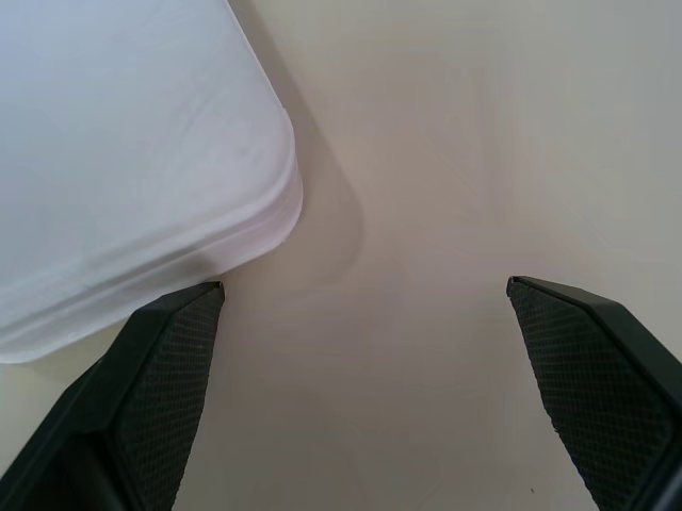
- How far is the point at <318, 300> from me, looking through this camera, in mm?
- 105 mm
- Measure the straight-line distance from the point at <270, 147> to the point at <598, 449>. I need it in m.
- 0.086 m
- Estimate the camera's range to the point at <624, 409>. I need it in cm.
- 6.3 cm
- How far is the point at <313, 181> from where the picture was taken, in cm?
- 11.6 cm
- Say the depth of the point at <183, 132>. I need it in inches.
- 3.8 in
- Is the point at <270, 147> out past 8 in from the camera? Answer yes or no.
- no
